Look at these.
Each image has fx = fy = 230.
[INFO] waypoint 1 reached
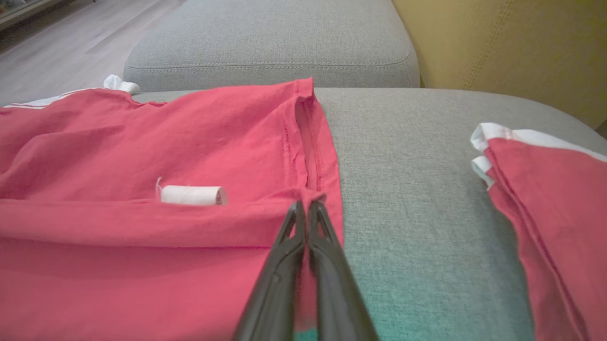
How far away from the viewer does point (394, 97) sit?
24.7 cm
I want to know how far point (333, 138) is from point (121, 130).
17.3 cm
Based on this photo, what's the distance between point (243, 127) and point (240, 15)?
37.9 cm
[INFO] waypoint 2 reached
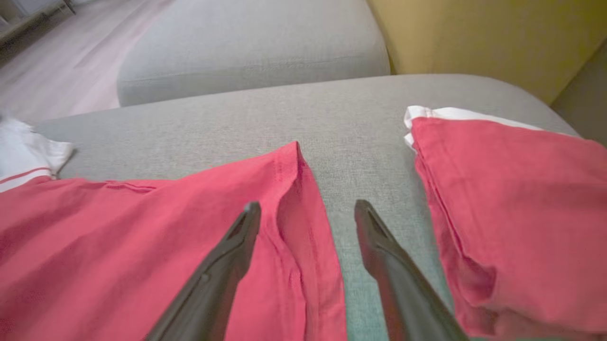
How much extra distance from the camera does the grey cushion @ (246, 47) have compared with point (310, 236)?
25.2 cm
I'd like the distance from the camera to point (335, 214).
17.4 cm
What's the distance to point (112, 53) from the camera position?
135.3 cm
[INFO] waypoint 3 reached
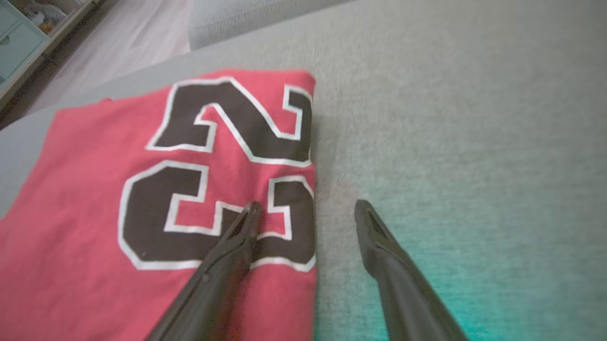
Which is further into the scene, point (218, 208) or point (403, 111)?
Point (403, 111)
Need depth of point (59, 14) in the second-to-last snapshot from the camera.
211.2 cm
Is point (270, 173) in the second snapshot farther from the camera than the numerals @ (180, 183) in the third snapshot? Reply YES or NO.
YES
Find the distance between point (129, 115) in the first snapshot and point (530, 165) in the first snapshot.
29.3 cm
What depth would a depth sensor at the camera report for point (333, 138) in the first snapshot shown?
19.2 cm
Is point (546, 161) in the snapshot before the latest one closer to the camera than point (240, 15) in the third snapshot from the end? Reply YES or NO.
YES
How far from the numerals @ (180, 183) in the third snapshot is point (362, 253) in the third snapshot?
7.7 cm
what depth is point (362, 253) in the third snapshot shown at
9.0 cm
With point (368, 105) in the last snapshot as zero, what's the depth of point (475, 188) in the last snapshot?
-4.0 cm
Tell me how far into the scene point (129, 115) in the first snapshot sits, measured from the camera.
20.4 cm
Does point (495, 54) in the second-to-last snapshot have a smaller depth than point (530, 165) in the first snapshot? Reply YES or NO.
NO
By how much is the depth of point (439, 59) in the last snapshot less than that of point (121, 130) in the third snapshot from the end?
4.2 cm
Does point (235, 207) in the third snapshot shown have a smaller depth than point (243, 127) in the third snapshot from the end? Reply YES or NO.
YES
